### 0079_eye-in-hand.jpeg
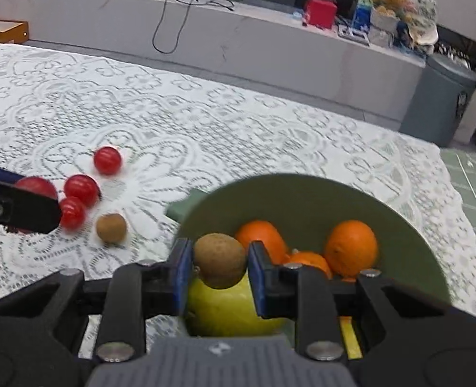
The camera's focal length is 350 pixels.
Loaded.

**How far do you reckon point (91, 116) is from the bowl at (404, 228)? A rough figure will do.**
16 inches.

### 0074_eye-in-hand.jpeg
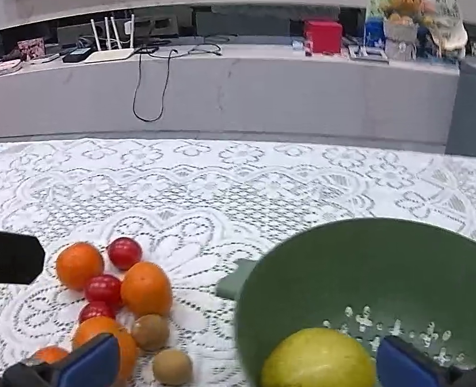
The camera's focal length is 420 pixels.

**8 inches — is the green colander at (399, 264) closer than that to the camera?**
No.

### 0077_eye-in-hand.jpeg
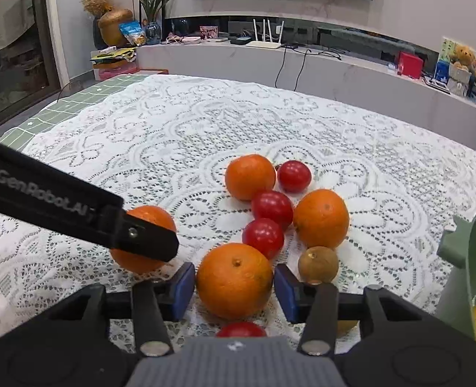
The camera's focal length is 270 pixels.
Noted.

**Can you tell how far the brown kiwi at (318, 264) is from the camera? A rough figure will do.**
7 inches.

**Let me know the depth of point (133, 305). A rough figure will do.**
3 inches.

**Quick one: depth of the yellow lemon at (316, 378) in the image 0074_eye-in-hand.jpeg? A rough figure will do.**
9 inches.

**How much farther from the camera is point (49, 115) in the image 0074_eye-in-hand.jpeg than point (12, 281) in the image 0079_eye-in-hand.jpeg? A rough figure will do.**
60 inches.

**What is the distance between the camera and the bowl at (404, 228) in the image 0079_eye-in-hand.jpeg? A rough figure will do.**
11 inches.

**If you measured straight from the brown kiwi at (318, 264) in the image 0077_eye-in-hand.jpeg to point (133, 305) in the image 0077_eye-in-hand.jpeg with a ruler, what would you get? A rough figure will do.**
5 inches.

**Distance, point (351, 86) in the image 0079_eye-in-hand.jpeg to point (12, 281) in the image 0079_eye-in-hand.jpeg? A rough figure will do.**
62 inches.

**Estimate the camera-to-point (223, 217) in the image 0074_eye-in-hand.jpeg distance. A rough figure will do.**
18 inches.

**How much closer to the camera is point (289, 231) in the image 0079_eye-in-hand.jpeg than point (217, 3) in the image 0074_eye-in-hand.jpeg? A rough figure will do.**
56 inches.

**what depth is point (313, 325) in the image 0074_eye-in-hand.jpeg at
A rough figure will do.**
12 inches.

